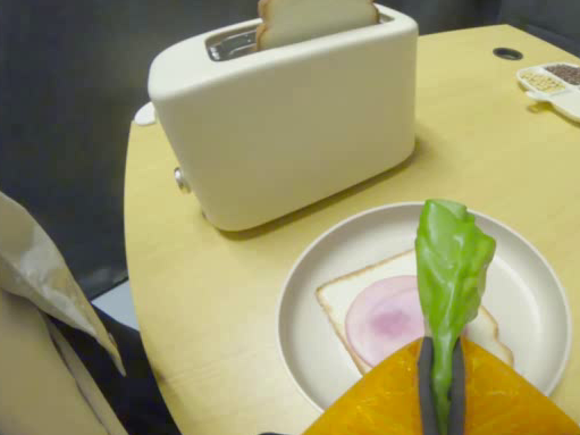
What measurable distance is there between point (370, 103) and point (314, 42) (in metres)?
0.077

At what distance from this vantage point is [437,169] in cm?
35.3

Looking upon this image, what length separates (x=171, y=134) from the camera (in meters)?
0.249

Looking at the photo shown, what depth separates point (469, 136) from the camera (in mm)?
376

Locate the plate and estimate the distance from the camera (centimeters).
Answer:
[529, 294], 22.6 centimeters

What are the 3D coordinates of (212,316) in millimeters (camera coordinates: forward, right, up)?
(308, -72, -94)

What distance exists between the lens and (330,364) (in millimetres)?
239

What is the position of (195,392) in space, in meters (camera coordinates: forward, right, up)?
(0.270, -0.093, -0.157)

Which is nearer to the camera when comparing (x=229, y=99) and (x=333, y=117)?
(x=229, y=99)

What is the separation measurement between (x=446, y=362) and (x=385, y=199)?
0.814 feet

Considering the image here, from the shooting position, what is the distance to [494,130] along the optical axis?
37.5 cm

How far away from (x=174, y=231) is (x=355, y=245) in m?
0.203

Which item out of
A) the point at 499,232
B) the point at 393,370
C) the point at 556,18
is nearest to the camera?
the point at 393,370

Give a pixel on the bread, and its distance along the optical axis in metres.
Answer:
(349, 290), 0.254 metres

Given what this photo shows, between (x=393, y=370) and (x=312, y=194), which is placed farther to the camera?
(x=312, y=194)

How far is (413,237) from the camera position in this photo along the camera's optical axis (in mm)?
289

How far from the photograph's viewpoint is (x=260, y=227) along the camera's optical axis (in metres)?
0.357

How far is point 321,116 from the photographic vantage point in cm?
27.3

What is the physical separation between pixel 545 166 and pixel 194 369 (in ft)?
1.354
